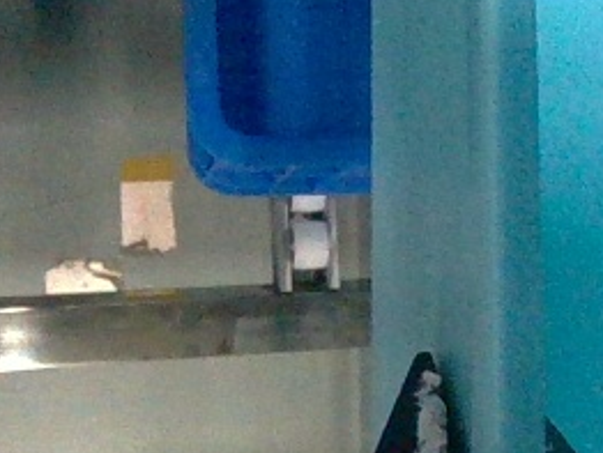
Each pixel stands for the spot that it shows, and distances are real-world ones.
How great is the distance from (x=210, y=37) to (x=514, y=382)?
35.8 cm

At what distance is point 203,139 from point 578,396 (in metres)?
0.262

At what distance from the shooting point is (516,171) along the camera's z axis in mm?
67

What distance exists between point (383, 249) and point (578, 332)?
0.165 ft

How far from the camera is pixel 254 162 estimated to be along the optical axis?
15.76 inches

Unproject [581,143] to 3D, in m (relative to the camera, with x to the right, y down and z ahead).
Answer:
(0.050, -0.015, 0.165)

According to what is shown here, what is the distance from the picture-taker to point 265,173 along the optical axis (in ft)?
1.354

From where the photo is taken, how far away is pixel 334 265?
59.3 cm

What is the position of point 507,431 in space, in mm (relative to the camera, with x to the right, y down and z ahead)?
(15, 15, 70)

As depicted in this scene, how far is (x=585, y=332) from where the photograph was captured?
16.4 centimetres

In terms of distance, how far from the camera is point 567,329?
0.540ft

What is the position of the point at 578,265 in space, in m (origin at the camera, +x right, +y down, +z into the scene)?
(0.050, 0.007, 0.167)

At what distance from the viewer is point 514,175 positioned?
0.067 meters

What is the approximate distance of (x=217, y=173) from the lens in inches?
16.50

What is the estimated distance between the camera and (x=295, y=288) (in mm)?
592
